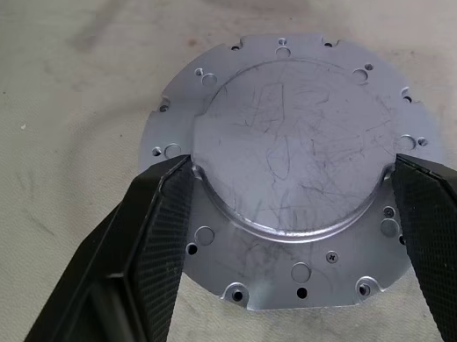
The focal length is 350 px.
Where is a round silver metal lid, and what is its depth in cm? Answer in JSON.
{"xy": [293, 124], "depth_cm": 10.4}
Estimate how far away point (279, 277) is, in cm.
9.2
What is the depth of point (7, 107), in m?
0.138
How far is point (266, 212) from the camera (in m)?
0.091
